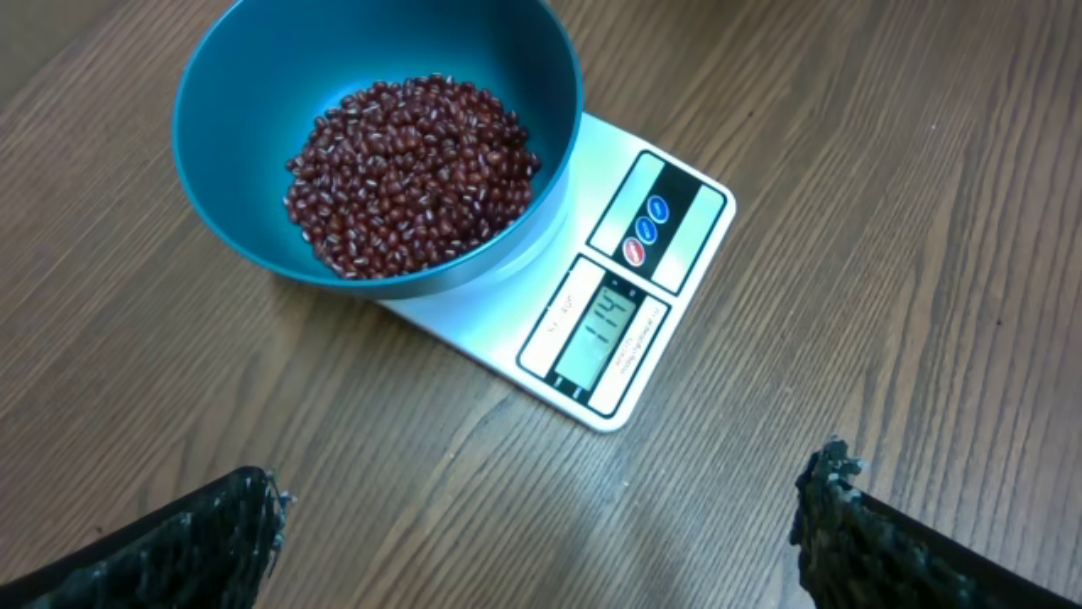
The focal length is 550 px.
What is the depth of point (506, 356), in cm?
27.1
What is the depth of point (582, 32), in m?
0.36
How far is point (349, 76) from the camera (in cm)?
29.0
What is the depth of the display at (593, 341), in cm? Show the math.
Physical span: about 5.0 cm
Edge pixels: (572, 380), (619, 295)
Span in pixels = sqrt((619 - 572)^2 + (380 - 295)^2) = 97 px
Depth = focal length * physical span / span in pixels = 550 * 5.0 / 97 = 28.4 cm
